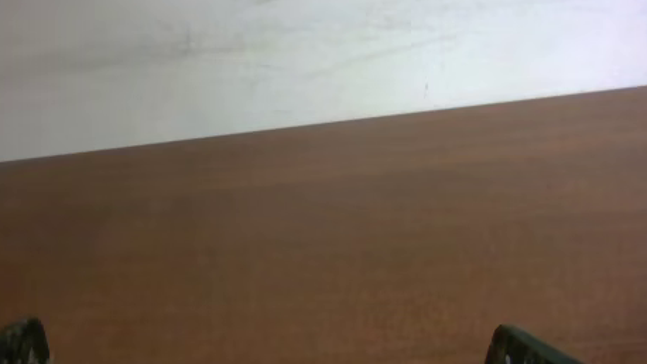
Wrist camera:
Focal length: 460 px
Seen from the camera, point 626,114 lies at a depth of 55.0 centimetres.
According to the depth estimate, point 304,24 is 56.1 centimetres from the camera.
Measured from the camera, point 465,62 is 59.5 centimetres away.
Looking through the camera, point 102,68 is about 57.3 centimetres away.
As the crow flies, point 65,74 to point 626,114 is 68.5 centimetres.
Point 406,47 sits 58.2 centimetres from the camera.
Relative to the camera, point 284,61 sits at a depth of 58.2 centimetres.
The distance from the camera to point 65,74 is 57.5 centimetres.
